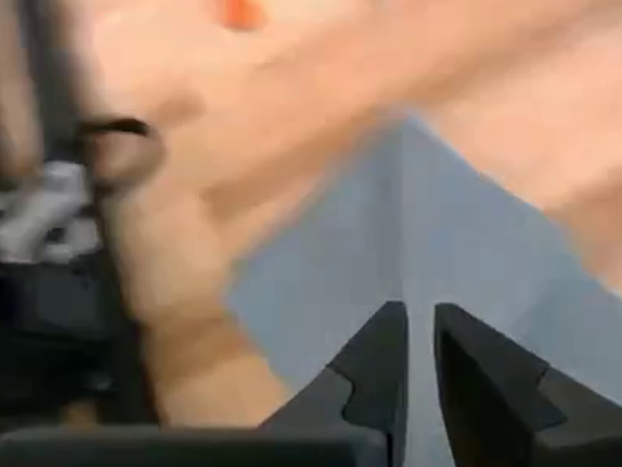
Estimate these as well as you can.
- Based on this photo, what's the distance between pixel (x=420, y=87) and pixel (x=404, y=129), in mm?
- 24 mm
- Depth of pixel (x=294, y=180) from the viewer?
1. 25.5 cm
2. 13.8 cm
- 1
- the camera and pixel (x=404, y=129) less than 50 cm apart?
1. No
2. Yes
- 2
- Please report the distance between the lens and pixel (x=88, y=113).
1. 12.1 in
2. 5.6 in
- 1
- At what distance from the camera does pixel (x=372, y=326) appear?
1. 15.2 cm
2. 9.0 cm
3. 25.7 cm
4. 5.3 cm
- 2
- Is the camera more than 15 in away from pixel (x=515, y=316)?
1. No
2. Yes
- 1
